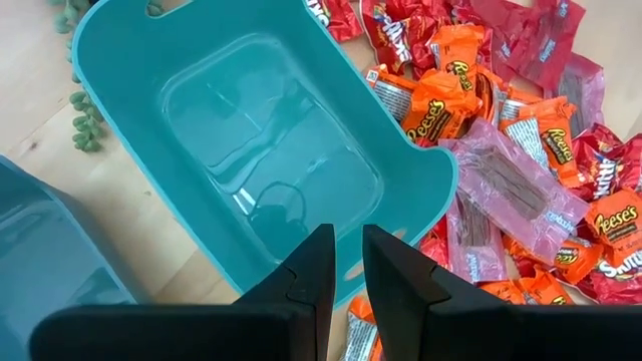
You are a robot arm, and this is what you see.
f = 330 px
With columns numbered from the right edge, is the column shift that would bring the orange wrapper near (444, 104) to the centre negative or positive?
positive

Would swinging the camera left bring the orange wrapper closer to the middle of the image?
no

